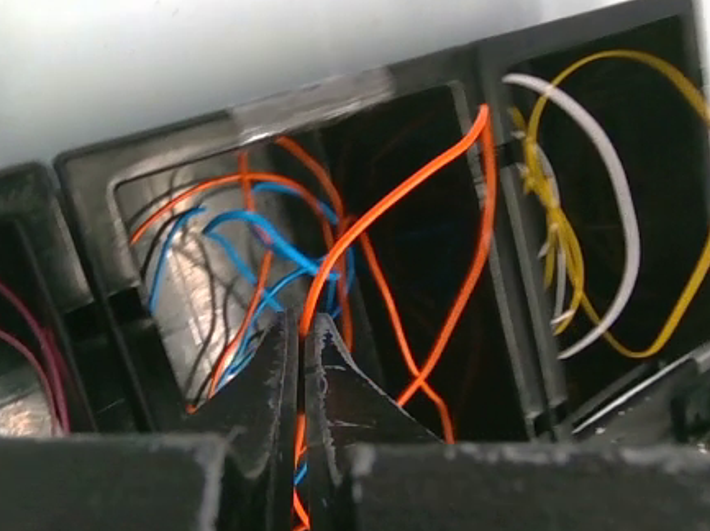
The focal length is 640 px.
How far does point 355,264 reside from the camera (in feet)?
0.820

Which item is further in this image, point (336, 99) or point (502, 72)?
point (502, 72)

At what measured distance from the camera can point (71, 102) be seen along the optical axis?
195 mm

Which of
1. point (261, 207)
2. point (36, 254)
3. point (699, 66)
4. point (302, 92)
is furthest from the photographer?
point (699, 66)

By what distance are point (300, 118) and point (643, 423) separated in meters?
0.325

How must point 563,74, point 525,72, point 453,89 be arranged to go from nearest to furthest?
point 453,89 < point 525,72 < point 563,74

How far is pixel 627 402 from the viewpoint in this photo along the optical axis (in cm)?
38.0

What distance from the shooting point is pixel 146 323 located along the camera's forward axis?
0.454 ft

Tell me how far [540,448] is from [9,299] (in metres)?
0.186

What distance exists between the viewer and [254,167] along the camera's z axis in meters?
0.228

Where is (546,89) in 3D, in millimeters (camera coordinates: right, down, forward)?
(58, -54, 198)

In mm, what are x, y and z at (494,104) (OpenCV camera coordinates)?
(41, -48, 194)

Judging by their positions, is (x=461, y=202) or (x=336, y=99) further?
(x=461, y=202)

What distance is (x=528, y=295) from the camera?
0.687 feet

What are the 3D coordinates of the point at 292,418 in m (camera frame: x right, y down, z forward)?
(-0.009, 0.021, 0.088)

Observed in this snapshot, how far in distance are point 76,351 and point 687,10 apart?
248 millimetres

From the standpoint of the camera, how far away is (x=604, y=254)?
1.055ft

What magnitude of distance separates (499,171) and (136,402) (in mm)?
124

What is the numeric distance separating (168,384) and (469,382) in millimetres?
116

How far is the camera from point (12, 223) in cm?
12.1

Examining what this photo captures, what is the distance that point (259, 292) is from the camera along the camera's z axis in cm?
23.2

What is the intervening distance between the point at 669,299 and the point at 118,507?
0.313m

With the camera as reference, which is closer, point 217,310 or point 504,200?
point 504,200
